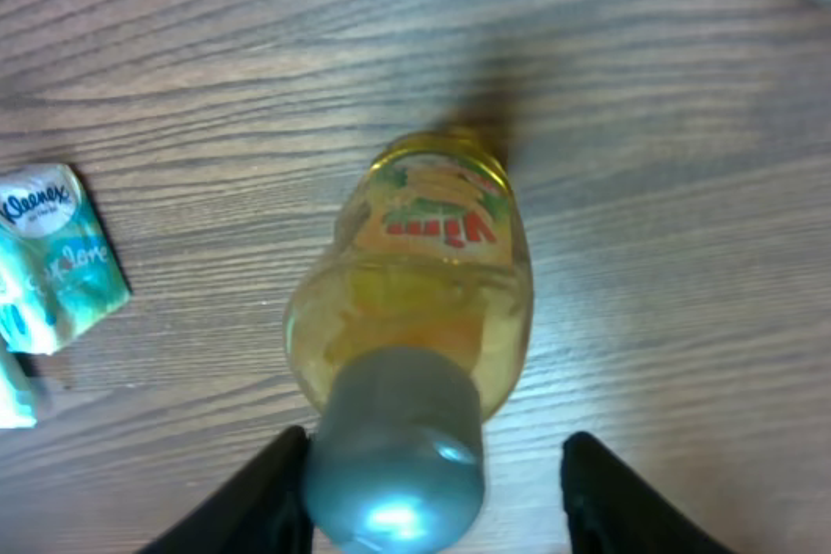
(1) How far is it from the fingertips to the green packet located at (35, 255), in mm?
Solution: Approx. 220mm
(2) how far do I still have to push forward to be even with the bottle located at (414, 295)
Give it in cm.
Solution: Approx. 2.2cm
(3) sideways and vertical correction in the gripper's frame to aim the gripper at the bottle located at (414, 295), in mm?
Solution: 8mm left, 22mm up
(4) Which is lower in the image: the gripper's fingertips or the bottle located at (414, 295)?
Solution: The gripper's fingertips
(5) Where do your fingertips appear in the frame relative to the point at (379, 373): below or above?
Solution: Below
